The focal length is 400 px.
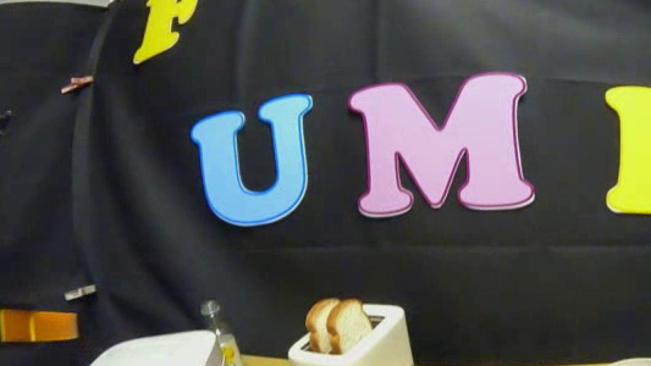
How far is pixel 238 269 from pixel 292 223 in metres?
0.19

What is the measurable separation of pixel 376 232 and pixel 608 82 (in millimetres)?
593

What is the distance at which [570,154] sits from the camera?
2.106 feet

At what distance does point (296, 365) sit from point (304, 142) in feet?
1.68

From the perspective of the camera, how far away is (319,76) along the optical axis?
83.1 cm

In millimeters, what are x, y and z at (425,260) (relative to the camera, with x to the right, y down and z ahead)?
(197, 174, 744)

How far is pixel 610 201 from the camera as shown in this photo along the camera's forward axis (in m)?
0.61

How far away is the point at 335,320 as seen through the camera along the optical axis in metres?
0.51

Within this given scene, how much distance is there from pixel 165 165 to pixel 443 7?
753mm

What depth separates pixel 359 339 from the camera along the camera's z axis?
20.87 inches

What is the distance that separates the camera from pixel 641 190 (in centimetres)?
58.2

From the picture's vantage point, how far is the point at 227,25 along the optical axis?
3.015 ft

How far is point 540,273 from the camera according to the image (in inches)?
25.76

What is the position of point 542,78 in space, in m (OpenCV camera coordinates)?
(0.397, -0.257, 0.669)

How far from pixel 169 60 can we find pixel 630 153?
3.682 feet

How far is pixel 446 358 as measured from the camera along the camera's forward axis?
72.3cm

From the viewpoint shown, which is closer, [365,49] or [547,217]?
[547,217]

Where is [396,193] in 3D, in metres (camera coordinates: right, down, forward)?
(0.139, 0.023, 0.767)

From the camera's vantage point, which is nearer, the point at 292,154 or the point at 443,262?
the point at 443,262

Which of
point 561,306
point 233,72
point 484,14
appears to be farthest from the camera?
point 233,72

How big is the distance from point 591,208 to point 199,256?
34.84 inches

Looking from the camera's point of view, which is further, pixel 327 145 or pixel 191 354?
pixel 327 145

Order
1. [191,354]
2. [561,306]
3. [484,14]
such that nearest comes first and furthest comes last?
1. [191,354]
2. [561,306]
3. [484,14]
